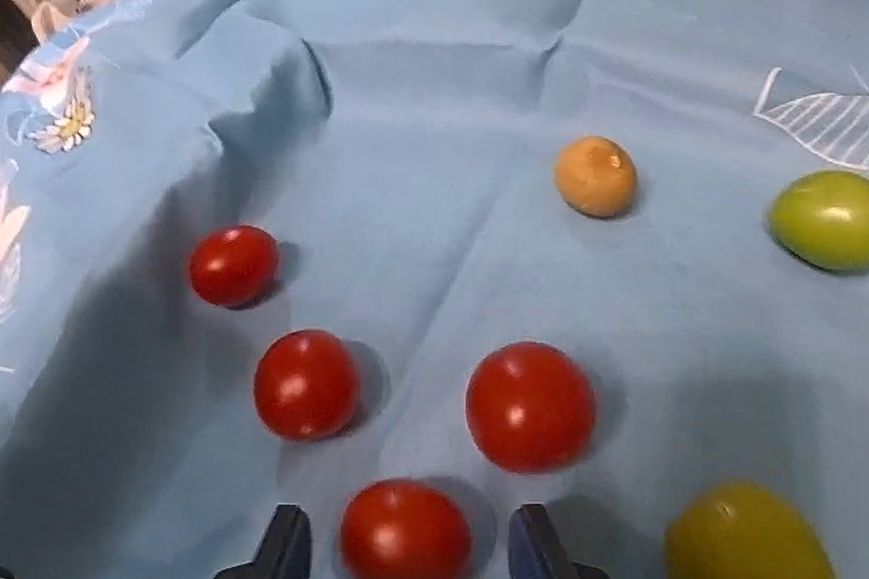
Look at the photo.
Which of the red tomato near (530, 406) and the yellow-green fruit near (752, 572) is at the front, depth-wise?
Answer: The yellow-green fruit
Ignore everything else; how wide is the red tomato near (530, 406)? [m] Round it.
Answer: 0.03 meters
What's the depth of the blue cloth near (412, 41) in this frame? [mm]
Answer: 208 millimeters
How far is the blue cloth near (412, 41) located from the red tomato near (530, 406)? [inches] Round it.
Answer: 7 inches
